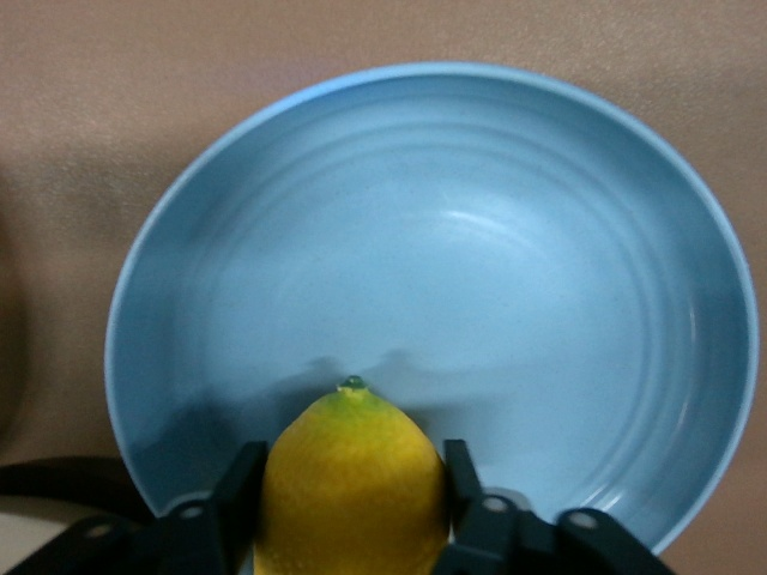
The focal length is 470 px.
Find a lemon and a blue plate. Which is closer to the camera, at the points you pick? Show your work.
Lemon: pixel (355, 506), depth ~ 11.7 cm
Blue plate: pixel (470, 236), depth ~ 14.6 cm
Depths: 11.7 < 14.6
Answer: lemon
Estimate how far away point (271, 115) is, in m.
0.121
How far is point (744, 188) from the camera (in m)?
0.147
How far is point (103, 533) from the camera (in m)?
0.102
